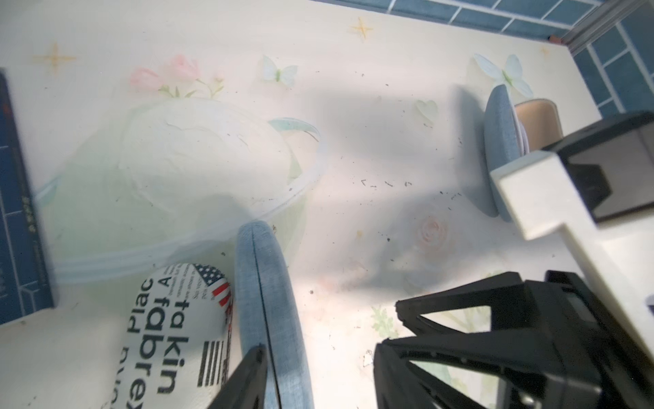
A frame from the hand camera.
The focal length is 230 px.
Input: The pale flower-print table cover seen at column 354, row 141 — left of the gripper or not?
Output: no
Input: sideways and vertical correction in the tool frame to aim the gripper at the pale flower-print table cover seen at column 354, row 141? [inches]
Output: right by 1.5, then up by 1.7
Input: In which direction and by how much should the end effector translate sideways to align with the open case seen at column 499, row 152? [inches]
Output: right by 8.0
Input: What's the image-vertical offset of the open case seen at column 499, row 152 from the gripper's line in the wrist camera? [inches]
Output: up by 1.3
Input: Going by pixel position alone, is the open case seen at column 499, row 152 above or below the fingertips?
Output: above
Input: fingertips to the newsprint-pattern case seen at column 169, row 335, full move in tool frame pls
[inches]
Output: left by 3.6, then down by 1.3, then forward by 1.2
